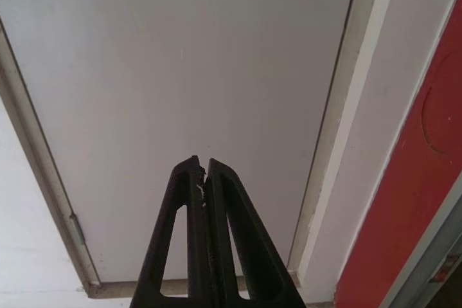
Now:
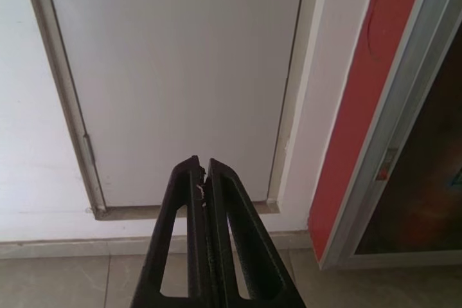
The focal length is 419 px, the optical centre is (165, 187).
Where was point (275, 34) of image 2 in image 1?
[302, 105]
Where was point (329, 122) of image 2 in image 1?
[365, 199]
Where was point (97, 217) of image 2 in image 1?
[90, 294]
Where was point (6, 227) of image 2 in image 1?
out of view
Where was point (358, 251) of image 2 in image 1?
out of view
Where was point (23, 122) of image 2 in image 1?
out of view
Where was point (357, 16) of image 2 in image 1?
[408, 87]
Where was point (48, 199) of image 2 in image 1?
[32, 280]
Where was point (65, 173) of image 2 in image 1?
[50, 256]
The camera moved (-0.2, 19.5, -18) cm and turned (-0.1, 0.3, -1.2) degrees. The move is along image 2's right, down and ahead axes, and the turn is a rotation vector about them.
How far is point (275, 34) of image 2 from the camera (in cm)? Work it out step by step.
In image 1: (302, 105)
Lens distortion: small
With the camera's turn undone = (302, 105) rotated by (0.1, -0.3, 1.2) degrees = (301, 107)
Shift in y = 107 - 34 = 73 px
Pixels from centre = 107 - 187 = -80 px
Depth = (focal length · move down - pixels from centre · move ahead) / shift = (419 · 19.5 - (-80) · (-18)) / 73 = (8170.5 - 1440) / 73 = 6730.5 / 73 = 92.2 cm
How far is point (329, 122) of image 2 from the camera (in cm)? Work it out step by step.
In image 1: (365, 199)
Lens distortion: small
With the camera's turn undone = (365, 199) rotated by (0.1, -0.3, 1.2) degrees = (362, 202)
Shift in y = 202 - 122 = 80 px
Pixels from centre = 202 - 187 = 15 px
Depth = (focal length · move down - pixels from centre · move ahead) / shift = (419 · 19.5 - 15 · (-18)) / 80 = (8170.5 - (-270)) / 80 = 8440.5 / 80 = 105.5 cm
